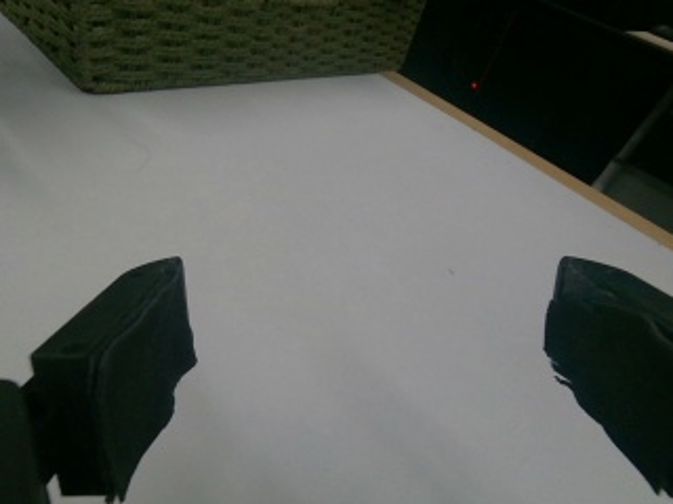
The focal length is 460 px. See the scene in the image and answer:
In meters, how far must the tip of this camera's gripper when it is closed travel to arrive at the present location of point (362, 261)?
0.146

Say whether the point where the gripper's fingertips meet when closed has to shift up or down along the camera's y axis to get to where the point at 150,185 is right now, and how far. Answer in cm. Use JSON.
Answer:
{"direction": "up", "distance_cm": 4.4}

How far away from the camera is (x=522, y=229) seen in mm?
342

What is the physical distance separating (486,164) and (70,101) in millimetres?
334

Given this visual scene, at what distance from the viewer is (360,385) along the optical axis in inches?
7.66

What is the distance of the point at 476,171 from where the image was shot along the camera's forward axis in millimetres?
399

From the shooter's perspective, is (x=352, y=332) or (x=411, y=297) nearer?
(x=352, y=332)

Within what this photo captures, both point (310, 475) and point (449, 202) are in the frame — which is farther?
point (449, 202)

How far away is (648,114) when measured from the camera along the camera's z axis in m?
1.358

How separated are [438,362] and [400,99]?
34.1cm

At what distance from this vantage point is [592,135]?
1.491 meters

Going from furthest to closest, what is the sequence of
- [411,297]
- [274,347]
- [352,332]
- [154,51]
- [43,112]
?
[154,51] → [43,112] → [411,297] → [352,332] → [274,347]

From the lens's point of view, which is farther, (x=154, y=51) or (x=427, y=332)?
(x=154, y=51)

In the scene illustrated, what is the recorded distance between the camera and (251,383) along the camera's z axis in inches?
7.08

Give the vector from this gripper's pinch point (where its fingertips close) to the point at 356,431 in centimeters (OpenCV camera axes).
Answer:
(0.1, 6.4, 6.5)

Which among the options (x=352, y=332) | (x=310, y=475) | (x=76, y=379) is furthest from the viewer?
(x=352, y=332)

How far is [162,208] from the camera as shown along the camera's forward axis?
0.794 feet

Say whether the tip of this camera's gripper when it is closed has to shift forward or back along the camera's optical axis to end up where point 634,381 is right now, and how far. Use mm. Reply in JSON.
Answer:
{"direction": "back", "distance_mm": 39}

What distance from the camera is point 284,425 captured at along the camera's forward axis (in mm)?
171

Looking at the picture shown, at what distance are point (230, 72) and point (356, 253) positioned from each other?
21.5 cm

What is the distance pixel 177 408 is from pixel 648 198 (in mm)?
1720

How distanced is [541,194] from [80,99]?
0.368m

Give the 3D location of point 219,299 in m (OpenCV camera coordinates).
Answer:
(-0.053, 0.022, 0.207)

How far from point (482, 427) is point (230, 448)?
107 millimetres

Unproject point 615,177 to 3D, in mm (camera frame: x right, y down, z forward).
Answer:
(912, -245, 1506)

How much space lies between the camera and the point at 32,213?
0.213 metres

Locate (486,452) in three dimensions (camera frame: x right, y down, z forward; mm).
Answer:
(62, 82, 188)
